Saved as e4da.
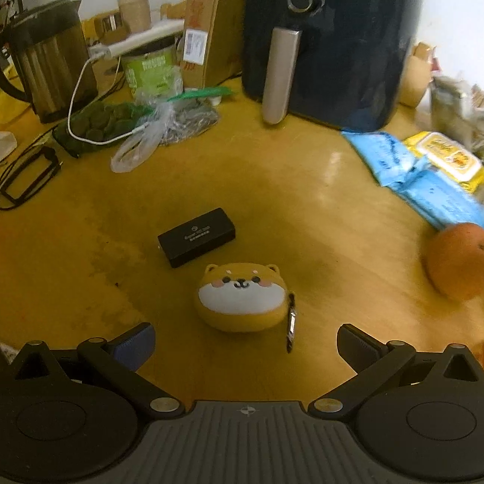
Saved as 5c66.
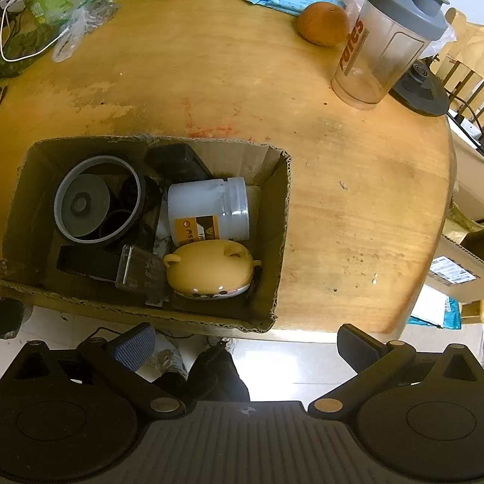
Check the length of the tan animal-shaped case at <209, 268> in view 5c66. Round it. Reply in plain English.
Around 8 centimeters, longest side.
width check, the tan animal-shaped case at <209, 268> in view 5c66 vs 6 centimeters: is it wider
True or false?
false
